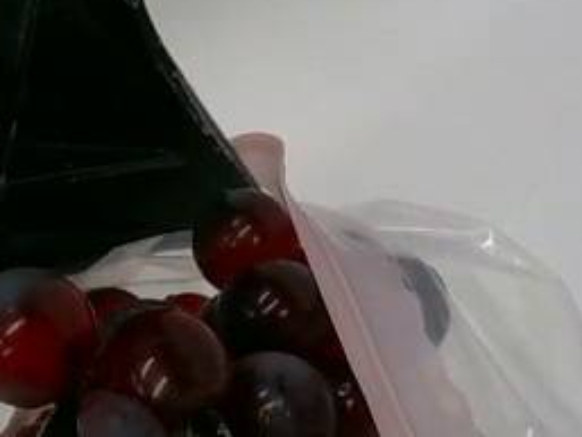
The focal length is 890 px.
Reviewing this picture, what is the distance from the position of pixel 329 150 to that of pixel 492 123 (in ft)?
0.316

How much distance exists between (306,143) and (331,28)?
89 mm

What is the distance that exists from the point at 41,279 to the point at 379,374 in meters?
0.057

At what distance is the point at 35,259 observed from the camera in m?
0.183

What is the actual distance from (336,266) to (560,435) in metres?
0.305

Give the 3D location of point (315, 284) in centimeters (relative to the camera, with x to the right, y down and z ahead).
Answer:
(0.4, 1.2, 15.6)

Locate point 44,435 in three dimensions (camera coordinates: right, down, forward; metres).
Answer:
(-0.032, 0.028, 0.110)

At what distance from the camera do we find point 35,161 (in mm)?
175

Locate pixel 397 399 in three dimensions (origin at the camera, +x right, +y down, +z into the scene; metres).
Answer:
(0.017, 0.030, 0.149)

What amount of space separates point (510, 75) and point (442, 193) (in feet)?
0.323

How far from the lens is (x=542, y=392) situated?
43.5 cm

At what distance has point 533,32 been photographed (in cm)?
56.9

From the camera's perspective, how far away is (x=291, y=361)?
14.4 centimetres

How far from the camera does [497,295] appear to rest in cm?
46.1

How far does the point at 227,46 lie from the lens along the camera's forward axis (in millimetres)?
533

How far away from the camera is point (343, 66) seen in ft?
1.759

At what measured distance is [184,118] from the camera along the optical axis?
0.191m
